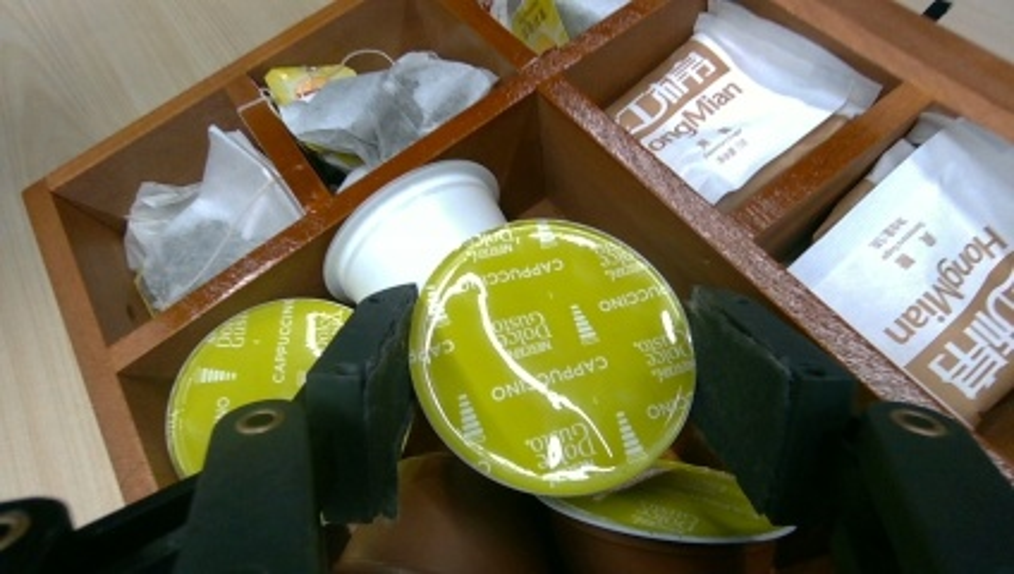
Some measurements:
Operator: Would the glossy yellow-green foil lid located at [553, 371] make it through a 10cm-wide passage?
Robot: Yep.
